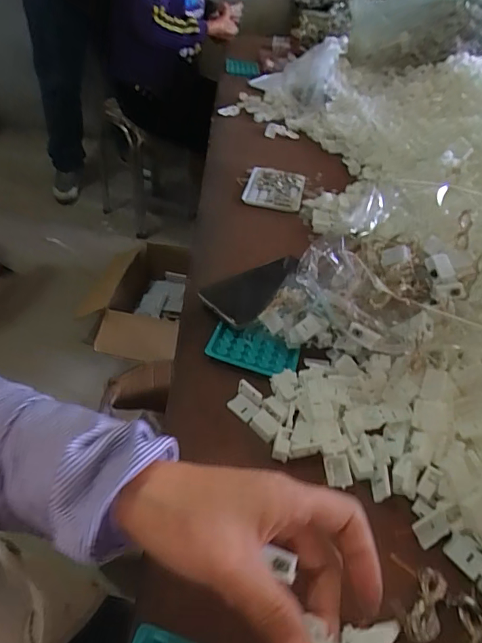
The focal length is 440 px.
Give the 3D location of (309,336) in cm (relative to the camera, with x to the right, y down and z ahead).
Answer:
(7.3, 1.6, 46.8)

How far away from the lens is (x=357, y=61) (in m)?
1.497

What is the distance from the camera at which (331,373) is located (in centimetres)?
43.5

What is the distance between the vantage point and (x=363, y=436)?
39.3 centimetres

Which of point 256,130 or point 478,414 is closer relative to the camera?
point 478,414

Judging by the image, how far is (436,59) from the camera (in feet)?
4.150

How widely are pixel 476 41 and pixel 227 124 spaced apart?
0.767 m

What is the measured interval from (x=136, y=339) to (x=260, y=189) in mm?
721

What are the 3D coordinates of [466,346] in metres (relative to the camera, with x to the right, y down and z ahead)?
(0.222, 0.024, 0.432)

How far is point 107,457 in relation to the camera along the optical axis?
0.244 m

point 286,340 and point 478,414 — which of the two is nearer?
point 478,414

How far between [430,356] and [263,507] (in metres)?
0.279

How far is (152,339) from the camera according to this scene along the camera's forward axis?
1.332 metres

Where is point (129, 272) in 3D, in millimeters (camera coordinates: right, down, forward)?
(-419, -185, 1652)

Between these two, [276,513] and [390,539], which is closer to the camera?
[276,513]

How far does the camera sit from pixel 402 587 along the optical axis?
324 mm

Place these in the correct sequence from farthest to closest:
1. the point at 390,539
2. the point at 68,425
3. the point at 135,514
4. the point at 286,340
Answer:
the point at 286,340 > the point at 390,539 > the point at 68,425 > the point at 135,514

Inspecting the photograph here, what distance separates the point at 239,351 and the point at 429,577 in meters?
0.259

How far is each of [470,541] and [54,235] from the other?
2002 millimetres

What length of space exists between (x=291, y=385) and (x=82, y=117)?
261.1cm

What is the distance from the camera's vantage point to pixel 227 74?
1352mm

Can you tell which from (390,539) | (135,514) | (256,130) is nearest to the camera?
(135,514)

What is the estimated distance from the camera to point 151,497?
0.229 m
